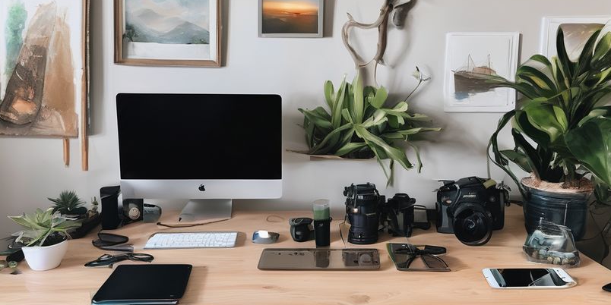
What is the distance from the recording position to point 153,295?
1082 mm

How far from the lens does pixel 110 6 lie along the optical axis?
5.67 ft

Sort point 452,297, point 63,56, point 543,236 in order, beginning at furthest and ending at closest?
point 63,56 → point 543,236 → point 452,297

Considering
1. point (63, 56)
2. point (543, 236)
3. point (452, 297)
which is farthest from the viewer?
point (63, 56)

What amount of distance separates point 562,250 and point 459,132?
0.67 metres

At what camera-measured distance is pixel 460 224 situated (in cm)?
151

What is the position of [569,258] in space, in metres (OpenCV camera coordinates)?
(0.81, 0.33, 1.36)

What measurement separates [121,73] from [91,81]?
0.13 metres

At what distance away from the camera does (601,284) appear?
4.06ft

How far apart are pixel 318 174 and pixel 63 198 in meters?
1.01

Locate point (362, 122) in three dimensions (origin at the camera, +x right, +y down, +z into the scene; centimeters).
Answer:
(23, -12, 176)

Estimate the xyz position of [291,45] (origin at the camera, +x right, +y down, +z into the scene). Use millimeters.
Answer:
(-60, -450, 1807)

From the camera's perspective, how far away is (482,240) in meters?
1.49

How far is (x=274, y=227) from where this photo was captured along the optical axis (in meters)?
1.65

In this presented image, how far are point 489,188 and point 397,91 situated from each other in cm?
55

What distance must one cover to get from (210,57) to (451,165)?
1.13 m

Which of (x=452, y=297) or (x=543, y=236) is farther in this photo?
(x=543, y=236)

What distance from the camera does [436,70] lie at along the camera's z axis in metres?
1.86

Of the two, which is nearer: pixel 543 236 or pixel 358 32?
pixel 543 236

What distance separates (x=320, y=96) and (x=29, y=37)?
3.92ft

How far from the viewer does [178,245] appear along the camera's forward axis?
144 cm

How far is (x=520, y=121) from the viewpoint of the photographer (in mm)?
1578

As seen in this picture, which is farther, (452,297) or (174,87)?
(174,87)
